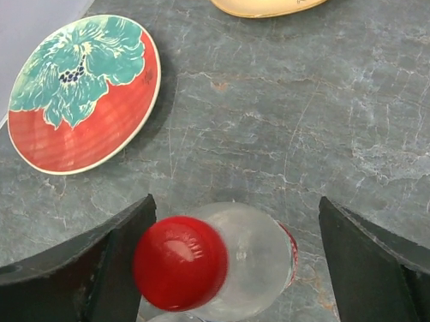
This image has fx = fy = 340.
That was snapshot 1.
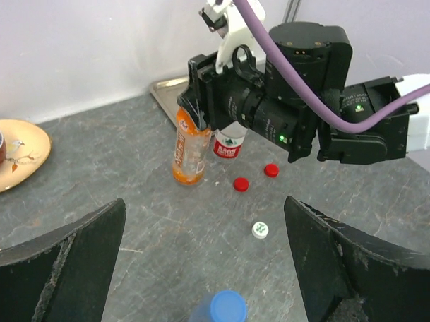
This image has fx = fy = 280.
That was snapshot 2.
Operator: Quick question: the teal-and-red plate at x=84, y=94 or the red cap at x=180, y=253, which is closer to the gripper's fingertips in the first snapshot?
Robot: red cap
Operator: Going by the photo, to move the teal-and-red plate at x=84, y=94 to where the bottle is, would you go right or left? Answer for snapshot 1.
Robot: right
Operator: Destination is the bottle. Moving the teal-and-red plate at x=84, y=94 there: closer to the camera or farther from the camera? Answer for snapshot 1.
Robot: closer
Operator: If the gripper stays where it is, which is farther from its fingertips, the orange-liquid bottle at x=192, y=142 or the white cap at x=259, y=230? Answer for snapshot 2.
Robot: white cap
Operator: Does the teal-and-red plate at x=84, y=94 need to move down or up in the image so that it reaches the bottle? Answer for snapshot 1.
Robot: down
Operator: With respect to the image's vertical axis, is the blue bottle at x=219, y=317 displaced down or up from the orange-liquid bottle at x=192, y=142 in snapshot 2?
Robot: down
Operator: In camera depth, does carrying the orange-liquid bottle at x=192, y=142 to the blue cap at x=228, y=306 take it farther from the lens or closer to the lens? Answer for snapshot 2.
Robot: closer
